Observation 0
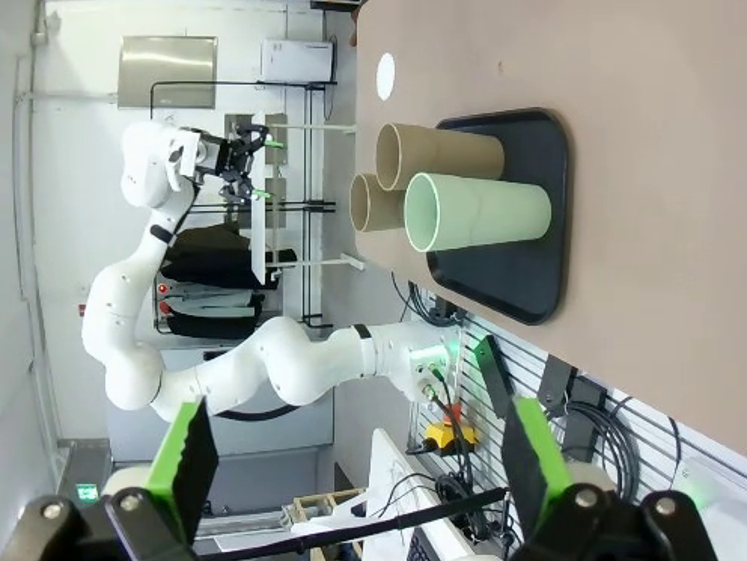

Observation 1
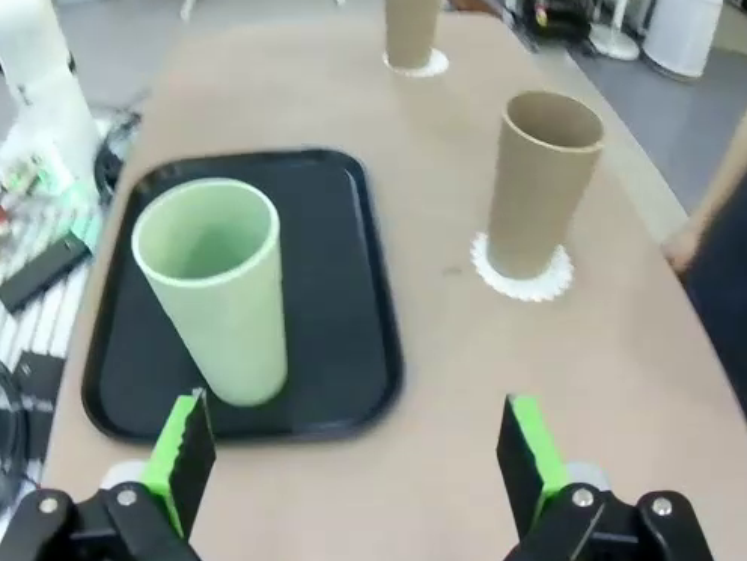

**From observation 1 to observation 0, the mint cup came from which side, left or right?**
left

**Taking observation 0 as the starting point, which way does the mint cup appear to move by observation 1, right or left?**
left

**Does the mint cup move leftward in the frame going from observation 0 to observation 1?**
yes

